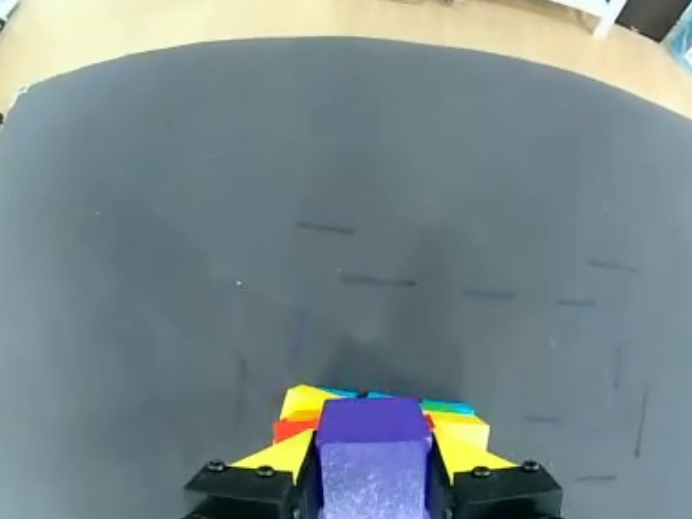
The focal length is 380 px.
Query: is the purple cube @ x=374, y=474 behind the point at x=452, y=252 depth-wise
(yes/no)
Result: No
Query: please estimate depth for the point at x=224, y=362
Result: About 25.1 cm
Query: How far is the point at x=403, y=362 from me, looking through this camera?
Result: About 23.7 cm
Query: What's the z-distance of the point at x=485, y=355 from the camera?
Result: About 23.1 cm
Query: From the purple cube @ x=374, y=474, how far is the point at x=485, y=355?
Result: About 16.2 cm
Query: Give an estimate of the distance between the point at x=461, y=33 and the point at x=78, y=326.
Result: About 134.4 cm
